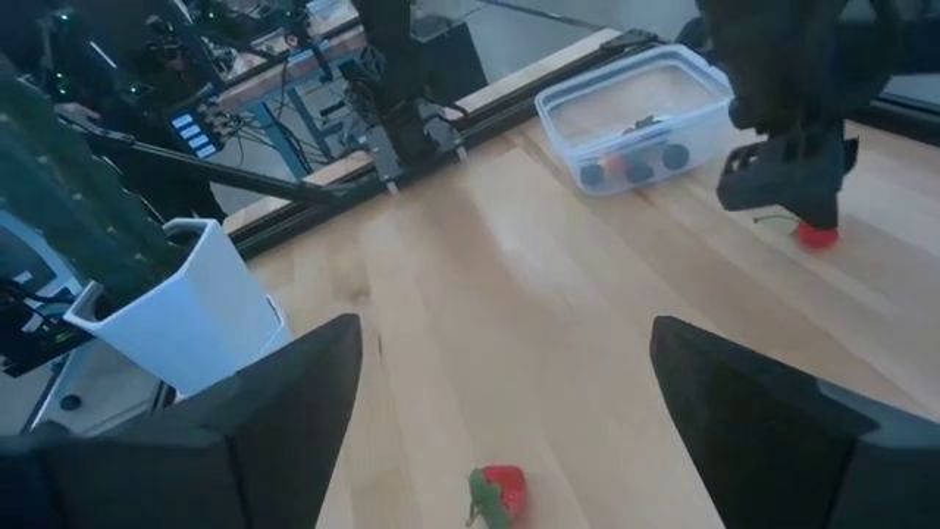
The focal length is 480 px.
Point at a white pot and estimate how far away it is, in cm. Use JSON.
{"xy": [203, 324], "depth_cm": 40.0}
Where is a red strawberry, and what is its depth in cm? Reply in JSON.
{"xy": [497, 482], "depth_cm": 27.3}
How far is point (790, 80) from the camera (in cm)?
26.6
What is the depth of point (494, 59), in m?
3.333
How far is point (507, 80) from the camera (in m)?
0.810
